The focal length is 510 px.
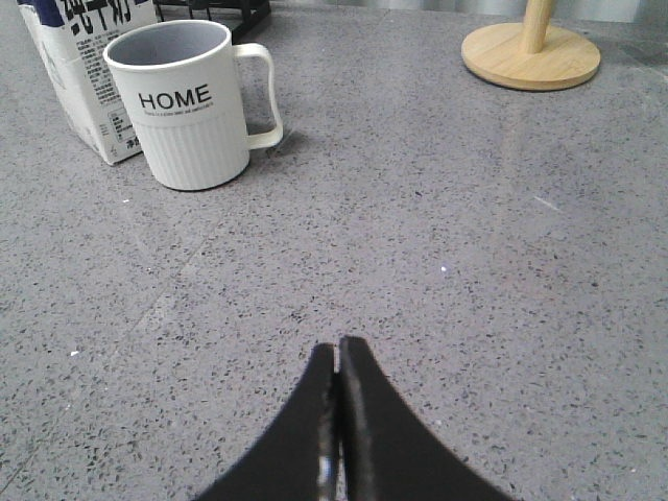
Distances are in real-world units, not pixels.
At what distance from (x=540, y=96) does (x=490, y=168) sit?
0.12m

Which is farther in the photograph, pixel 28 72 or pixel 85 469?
pixel 28 72

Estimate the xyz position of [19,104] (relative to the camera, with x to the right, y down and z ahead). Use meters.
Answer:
(-0.310, -0.131, 0.502)

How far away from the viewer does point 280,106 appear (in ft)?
1.50

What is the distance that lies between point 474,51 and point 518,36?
0.05 metres

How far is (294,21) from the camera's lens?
2.048 ft

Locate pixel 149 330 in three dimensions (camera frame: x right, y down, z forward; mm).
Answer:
(-101, 49, 276)

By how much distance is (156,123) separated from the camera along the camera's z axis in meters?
0.33

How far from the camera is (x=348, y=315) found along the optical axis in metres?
0.28

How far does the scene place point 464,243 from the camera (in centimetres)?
31.1

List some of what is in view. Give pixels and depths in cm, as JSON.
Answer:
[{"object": "cup", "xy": [189, 102], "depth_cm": 32.2}, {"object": "carton", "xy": [82, 78], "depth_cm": 35.0}]

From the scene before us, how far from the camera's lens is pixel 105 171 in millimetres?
399

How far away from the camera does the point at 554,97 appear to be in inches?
17.16

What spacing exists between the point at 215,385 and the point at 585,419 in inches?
6.65

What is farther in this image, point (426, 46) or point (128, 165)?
point (426, 46)

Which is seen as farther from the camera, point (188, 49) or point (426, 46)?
point (426, 46)

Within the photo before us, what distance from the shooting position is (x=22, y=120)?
47.6 cm

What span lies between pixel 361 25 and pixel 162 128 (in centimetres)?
35.2
